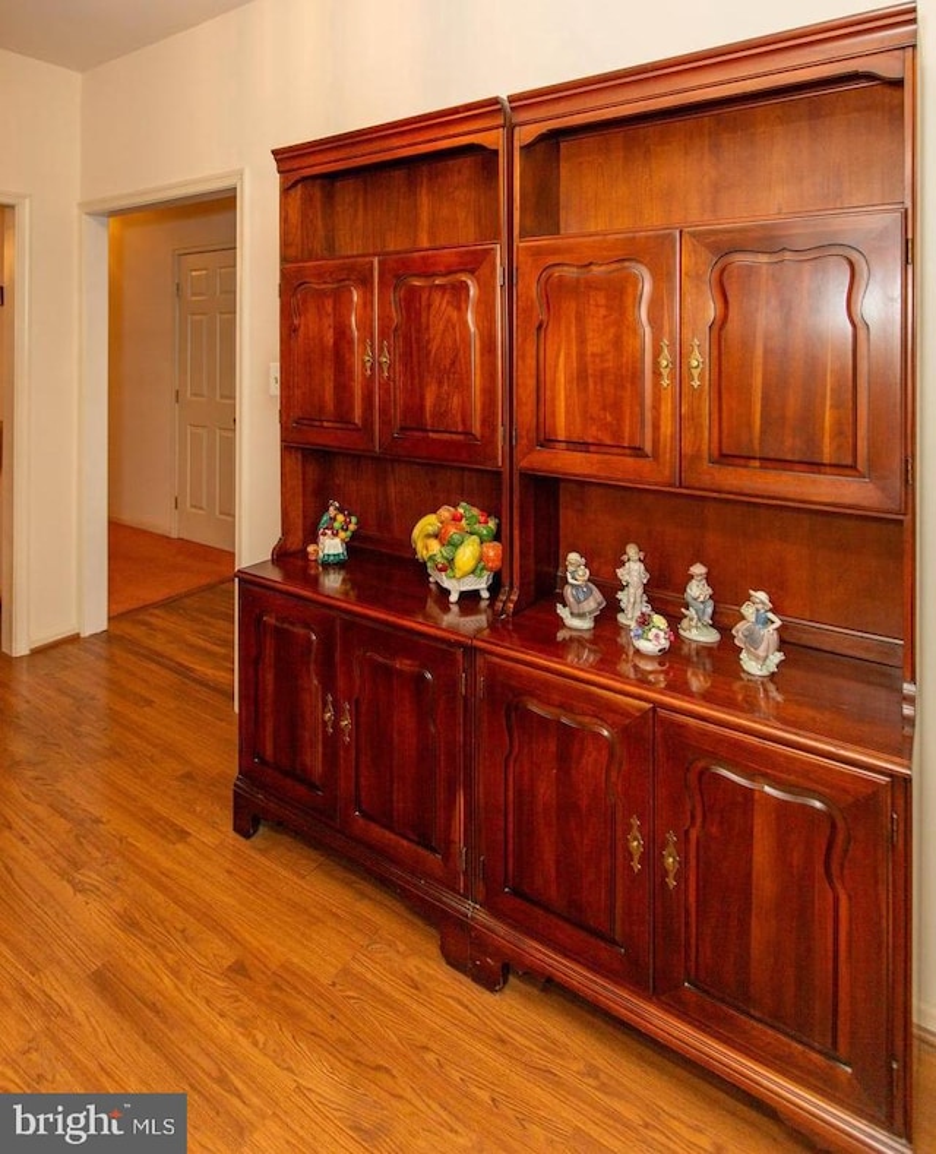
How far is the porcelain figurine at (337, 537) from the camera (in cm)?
255.9
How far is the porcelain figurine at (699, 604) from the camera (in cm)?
187.9
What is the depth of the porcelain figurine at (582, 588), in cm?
196.2
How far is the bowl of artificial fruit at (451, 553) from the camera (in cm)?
217.7
